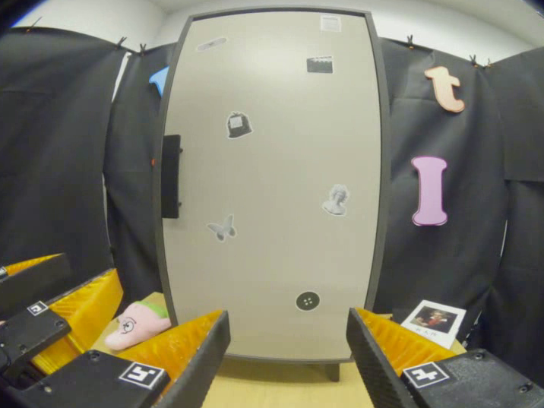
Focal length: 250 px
Is the surface at 271,365 more in the foreground than the handle at 171,175? (yes/no)
Answer:
no
Distance from the cabinet at 275,184 to the small picture card at 434,319? (in cm)
Answer:
60.4 cm
Which is closest to the camera between the cabinet at 275,184 and the small picture card at 434,319?
Answer:
the cabinet
